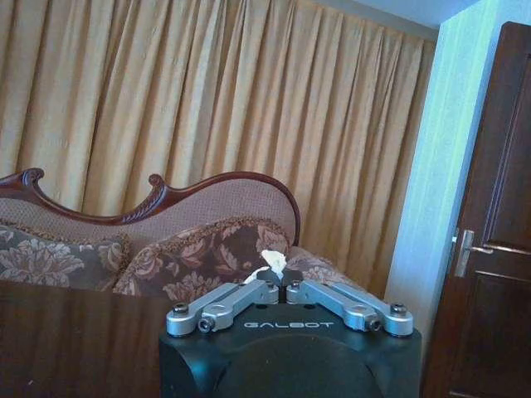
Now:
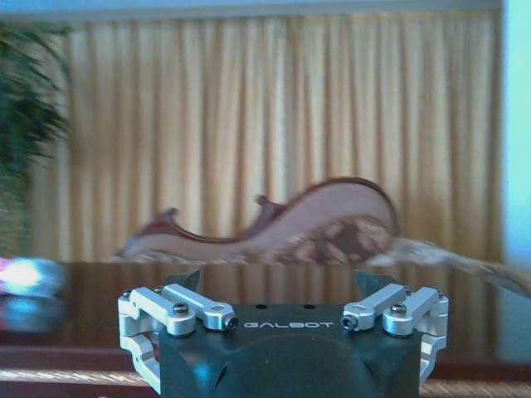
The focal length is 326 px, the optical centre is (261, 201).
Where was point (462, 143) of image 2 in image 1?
[374, 161]
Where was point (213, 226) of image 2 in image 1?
[95, 202]
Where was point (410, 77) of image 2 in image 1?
[341, 84]
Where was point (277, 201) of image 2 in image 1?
[175, 185]
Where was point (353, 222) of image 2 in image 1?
[253, 225]
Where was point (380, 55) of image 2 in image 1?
[317, 53]
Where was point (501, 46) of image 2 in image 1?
[425, 78]
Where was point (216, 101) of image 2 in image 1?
[125, 50]
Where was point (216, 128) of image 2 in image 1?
[120, 82]
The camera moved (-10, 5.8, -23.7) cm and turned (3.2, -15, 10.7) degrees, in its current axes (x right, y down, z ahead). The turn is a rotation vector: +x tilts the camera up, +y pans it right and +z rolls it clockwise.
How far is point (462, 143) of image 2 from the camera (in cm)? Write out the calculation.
In image 1: (374, 161)
Lens distortion: small
Without the rotation = (374, 161) rotated by (-3.2, 15, -10.7) degrees = (470, 144)
Shift in x = 470 − 462 = 8 px, too small to triangulate
Depth by eye ≈ 248.2 cm
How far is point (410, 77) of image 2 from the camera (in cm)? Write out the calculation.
In image 1: (341, 84)
Lens distortion: small
Without the rotation = (341, 84) rotated by (-3.2, 15, -10.7) degrees = (412, 72)
Shift in y = 72 − 77 = -5 px, too small to triangulate
Depth by eye ≈ 247.7 cm
